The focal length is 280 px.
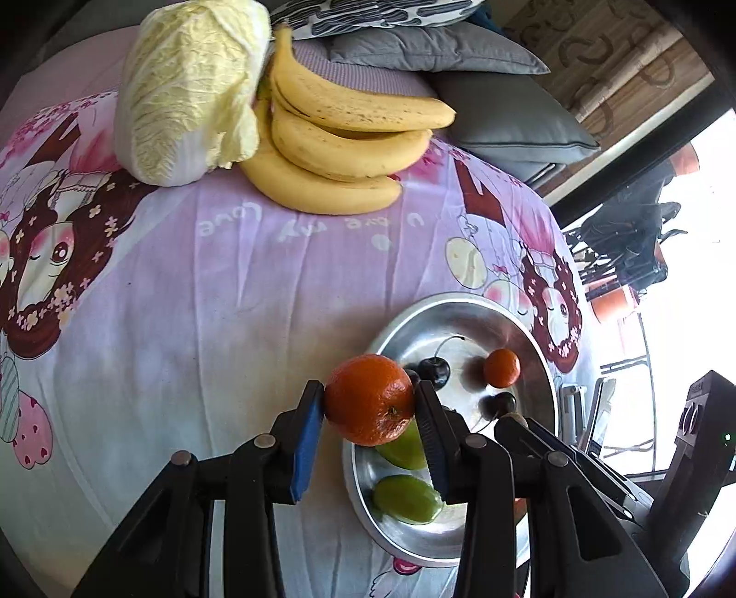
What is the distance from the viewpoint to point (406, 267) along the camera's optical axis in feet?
0.806

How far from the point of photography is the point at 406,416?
0.109m

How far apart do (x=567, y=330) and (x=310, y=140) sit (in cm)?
39.6

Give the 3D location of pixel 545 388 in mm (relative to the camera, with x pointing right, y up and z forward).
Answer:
(189, -77, 247)

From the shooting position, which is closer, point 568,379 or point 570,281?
point 568,379

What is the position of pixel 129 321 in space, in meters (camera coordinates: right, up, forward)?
(-0.166, -0.004, 0.145)

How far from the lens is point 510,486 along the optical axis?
2.14 inches

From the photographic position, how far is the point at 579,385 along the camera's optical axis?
31.7 centimetres

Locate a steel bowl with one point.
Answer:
(529,330)

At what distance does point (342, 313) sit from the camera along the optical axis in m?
0.212

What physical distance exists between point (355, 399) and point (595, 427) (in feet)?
1.111

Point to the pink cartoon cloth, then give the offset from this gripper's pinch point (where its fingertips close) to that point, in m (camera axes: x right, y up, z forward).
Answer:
(206, 299), offset (-0.111, 0.047, 0.043)

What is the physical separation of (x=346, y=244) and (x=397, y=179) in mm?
125

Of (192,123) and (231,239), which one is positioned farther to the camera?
(231,239)

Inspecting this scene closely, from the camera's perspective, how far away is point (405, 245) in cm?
25.5

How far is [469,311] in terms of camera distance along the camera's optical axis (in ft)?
0.785

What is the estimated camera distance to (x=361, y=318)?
0.217 meters

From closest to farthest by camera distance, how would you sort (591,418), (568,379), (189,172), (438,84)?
(189,172) → (591,418) → (568,379) → (438,84)

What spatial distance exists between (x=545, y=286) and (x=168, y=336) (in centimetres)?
43.0
